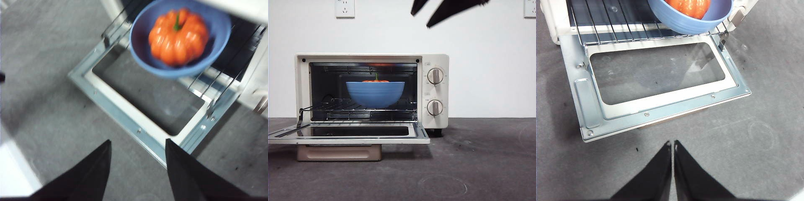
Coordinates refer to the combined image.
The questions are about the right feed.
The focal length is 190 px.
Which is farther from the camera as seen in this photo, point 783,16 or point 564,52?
point 783,16

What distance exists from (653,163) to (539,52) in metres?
0.31

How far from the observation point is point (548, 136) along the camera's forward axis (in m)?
0.25

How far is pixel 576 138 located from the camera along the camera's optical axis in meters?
0.26

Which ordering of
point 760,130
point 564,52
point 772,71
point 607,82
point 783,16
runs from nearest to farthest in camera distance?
point 564,52 → point 607,82 → point 760,130 → point 772,71 → point 783,16

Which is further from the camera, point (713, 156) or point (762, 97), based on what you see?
point (762, 97)

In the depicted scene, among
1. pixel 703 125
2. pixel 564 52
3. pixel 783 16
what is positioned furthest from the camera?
pixel 783 16

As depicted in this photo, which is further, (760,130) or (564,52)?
(760,130)

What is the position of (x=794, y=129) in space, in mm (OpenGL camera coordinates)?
(252, -61, -398)

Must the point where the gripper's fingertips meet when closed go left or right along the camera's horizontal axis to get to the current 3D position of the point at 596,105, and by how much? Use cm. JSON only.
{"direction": "left", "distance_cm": 10.3}

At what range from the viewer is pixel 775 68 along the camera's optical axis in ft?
1.56

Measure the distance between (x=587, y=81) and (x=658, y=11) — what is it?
13.6cm

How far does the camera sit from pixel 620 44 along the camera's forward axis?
310 millimetres

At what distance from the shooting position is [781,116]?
404mm

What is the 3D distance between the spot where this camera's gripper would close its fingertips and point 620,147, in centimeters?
17.2

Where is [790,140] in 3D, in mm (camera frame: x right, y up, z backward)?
(232, -80, -380)

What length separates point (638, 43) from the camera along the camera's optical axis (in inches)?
12.72

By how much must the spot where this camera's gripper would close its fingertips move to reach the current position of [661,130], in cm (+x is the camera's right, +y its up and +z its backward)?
(-2.0, -1.8, -18.1)

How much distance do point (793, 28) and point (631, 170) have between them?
64.2 cm

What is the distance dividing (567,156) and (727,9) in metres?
0.31

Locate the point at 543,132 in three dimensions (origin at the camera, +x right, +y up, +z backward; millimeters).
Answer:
(-170, -42, -249)

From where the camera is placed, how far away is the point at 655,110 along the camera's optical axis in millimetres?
277

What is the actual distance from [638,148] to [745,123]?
0.21 m

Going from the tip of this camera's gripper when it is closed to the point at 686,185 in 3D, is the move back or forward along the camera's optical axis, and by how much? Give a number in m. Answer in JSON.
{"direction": "back", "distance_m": 0.051}

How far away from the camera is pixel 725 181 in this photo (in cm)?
30.0

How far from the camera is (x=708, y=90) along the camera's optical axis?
32.8 cm

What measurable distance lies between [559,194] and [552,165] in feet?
0.12
